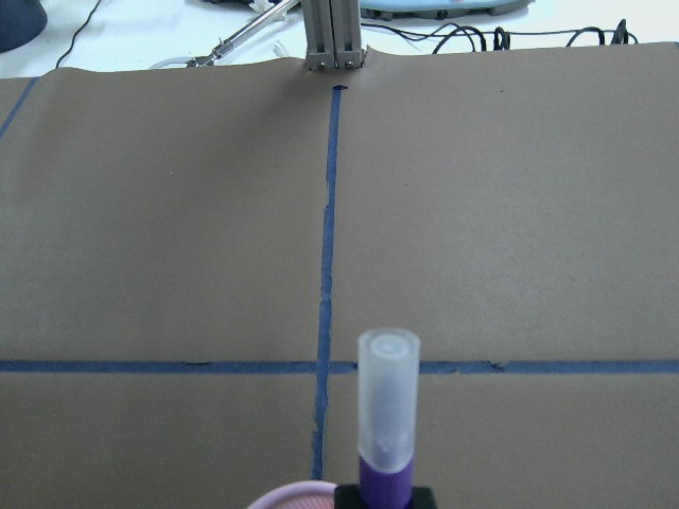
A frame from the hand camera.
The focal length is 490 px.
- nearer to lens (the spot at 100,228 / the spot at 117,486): The spot at 117,486.
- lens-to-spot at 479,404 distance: 34.8cm.
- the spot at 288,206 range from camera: 47.4cm.
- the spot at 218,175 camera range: 50.6cm.
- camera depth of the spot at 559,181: 46.4cm.
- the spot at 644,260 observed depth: 40.6cm.
